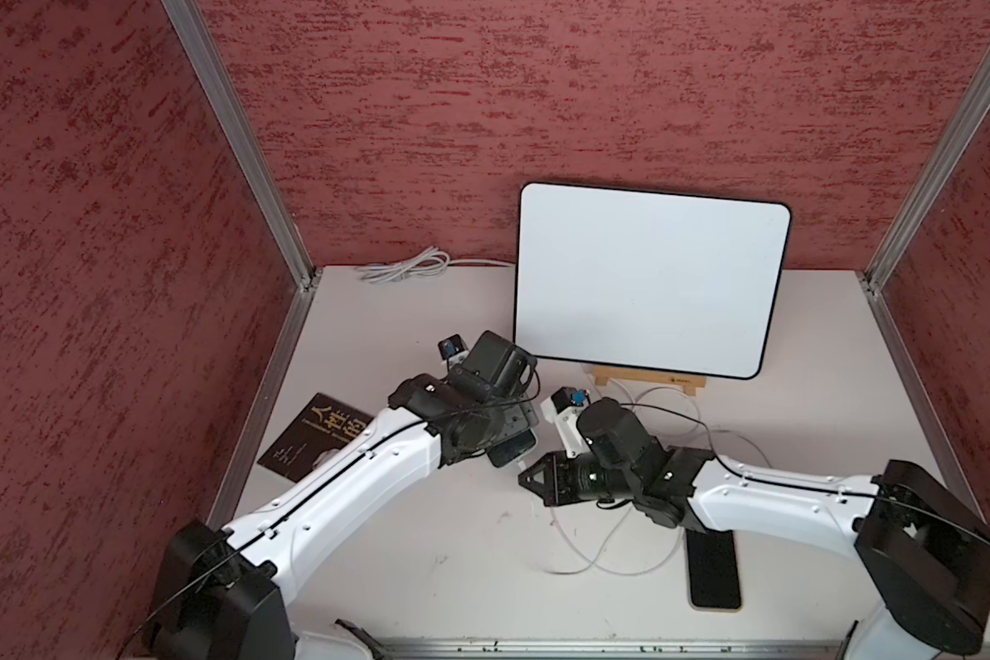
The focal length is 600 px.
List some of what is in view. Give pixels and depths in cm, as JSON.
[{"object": "coiled white cable at back", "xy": [374, 273], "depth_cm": 119.3}]
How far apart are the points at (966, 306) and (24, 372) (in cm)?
129.6
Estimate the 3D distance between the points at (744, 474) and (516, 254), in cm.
52.5
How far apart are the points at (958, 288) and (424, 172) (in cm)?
95.4
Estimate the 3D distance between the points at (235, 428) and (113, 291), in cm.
36.0
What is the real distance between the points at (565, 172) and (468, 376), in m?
0.57
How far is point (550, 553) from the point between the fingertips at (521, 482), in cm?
13.3
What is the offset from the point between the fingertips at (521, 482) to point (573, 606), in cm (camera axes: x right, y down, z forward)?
7.2, 17.2, 0.7
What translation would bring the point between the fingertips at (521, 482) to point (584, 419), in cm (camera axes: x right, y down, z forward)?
8.3, -10.8, -13.5
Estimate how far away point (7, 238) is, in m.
0.60
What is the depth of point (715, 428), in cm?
100.8
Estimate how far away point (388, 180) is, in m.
1.10
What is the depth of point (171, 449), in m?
0.86
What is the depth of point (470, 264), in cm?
125.0
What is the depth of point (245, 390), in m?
1.06
